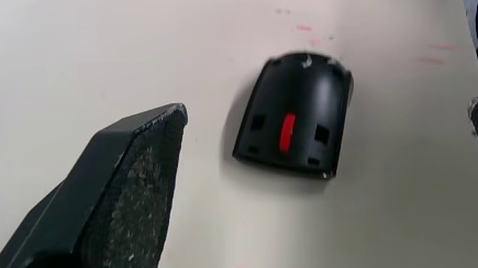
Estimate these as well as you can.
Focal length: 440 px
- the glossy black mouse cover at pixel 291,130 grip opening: 0.054 m.
